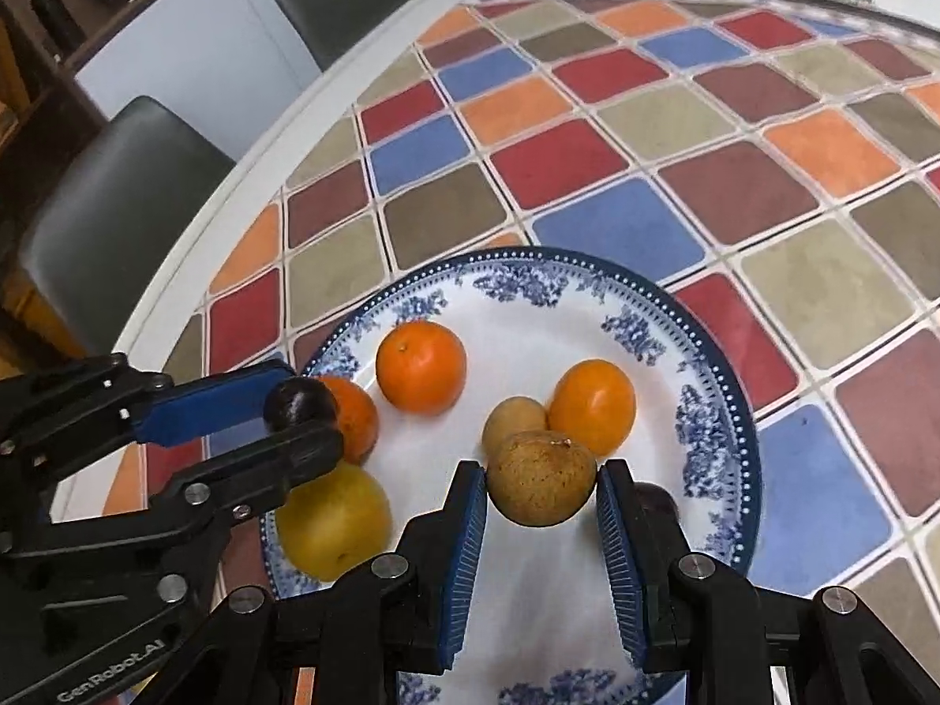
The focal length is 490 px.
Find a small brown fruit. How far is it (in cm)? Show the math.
Position in the image: (518, 414)
Edges: (481, 439), (541, 404)
Size in the image = √((541 − 481)² + (439 − 404)²) = 69 px
Real size ≈ 2.6 cm
Depth = focal length × real size / size in the image = 490 × 2.6 / 69 = 18.5 cm
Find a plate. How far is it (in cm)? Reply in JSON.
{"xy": [544, 675], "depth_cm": 14.5}
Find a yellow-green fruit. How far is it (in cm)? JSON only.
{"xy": [334, 522], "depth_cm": 15.4}
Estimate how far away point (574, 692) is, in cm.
13.8
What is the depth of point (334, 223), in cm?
30.4
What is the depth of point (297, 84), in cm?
87.7
